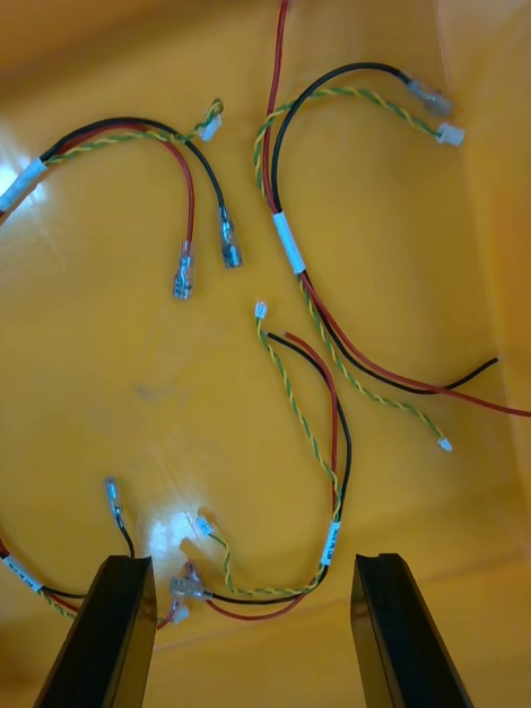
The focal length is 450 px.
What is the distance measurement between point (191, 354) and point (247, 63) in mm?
106

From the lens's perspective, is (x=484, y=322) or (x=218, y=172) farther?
(x=484, y=322)

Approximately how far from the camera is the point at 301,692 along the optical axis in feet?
0.668

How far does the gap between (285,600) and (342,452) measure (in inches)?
3.49

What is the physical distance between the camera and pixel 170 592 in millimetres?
220

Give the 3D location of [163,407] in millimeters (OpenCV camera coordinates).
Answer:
(-44, 23, 189)

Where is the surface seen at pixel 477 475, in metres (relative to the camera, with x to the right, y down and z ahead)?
(0.096, 0.056, 0.204)

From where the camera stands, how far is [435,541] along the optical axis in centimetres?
21.6

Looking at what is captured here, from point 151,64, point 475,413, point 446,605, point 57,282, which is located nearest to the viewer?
point 151,64

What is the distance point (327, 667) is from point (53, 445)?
16.4 centimetres

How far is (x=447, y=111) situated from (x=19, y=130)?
5.86 inches

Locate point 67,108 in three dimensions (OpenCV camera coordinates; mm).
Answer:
(-69, -85, 151)

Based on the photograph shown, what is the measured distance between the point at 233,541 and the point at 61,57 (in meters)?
0.207

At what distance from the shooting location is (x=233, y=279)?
6.77 inches

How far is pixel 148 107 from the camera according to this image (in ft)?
0.498

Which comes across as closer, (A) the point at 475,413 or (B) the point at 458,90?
(B) the point at 458,90

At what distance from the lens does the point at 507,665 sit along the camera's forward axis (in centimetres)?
18.8

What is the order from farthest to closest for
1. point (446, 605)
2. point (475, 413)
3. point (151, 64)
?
point (446, 605)
point (475, 413)
point (151, 64)

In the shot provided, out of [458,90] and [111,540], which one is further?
[111,540]

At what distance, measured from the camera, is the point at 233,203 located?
0.163m

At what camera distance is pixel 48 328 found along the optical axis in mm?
176

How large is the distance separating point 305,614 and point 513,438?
5.29 inches

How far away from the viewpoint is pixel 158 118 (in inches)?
6.02
